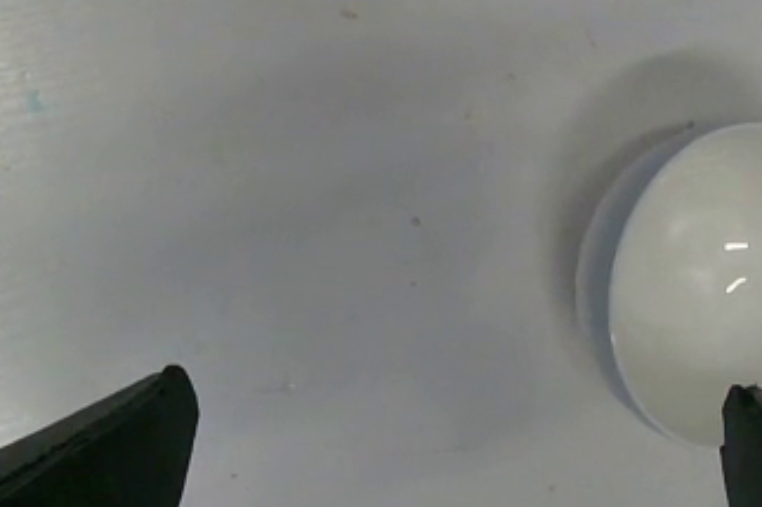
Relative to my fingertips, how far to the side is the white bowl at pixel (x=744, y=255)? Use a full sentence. The left/right gap between the gripper fingers and the white bowl at pixel (x=744, y=255) measures 105 millimetres right.
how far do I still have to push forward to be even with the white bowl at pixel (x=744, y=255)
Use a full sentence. To be level with the white bowl at pixel (x=744, y=255), the gripper must still advance 168 millimetres.
